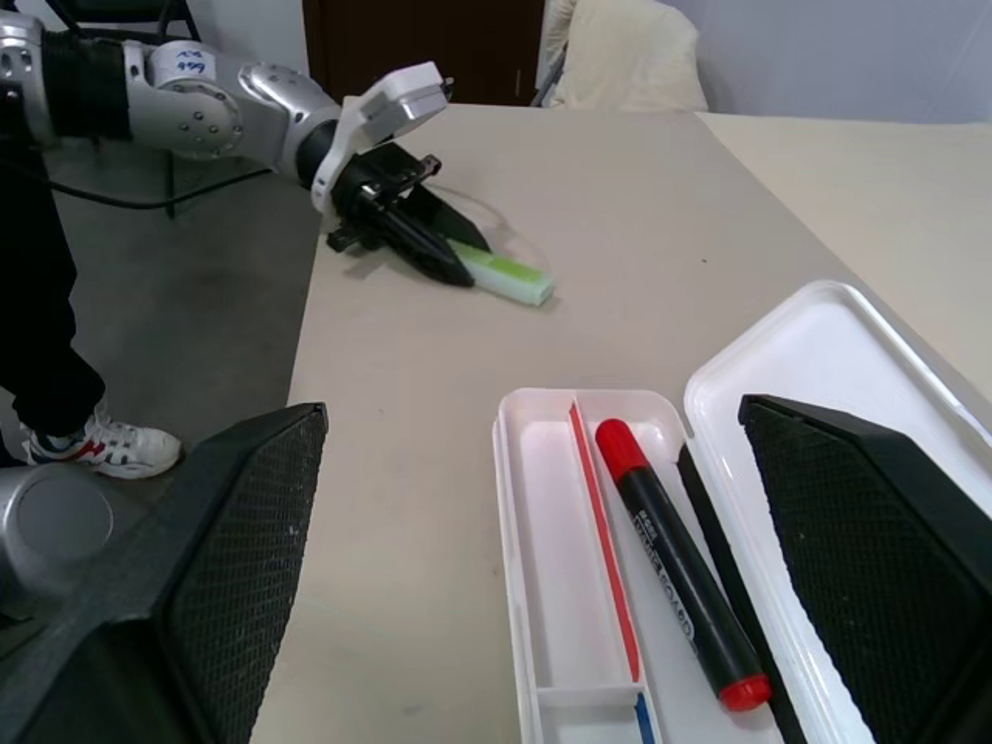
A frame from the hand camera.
I need the width of the marker at column 721, row 647.
=> about 18 mm
How far back from the lens is the marker at column 721, row 647?
=> about 212 mm
Please compute the straight-line distance between the lid at column 825, row 349 and the marker at column 721, row 647.
=> about 124 mm
How much does the marker at column 721, row 647 measure along its longest side?
=> about 128 mm
What depth would a depth sensor at the camera report for the lid at column 825, row 349?
=> about 247 mm
